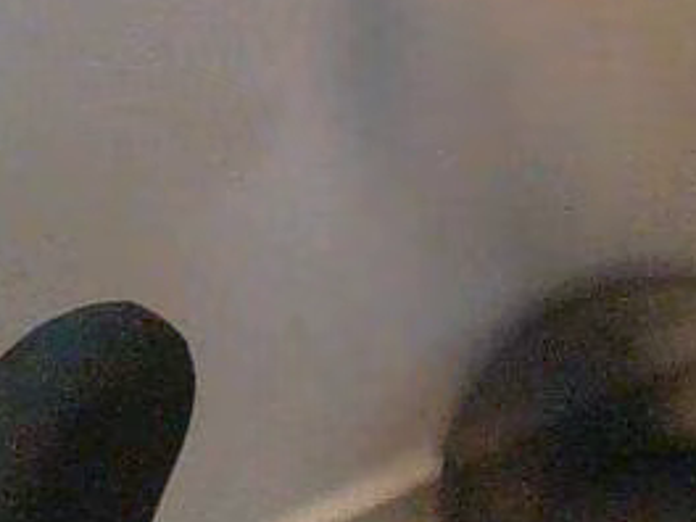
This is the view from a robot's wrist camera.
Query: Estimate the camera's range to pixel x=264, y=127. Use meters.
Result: 0.442m
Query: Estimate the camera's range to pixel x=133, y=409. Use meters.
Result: 0.091m
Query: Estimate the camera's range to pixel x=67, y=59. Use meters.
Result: 0.377m
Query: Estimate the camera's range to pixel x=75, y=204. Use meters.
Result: 0.436m
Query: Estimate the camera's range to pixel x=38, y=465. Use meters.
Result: 0.073m
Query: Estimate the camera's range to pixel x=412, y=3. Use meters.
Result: 0.413m
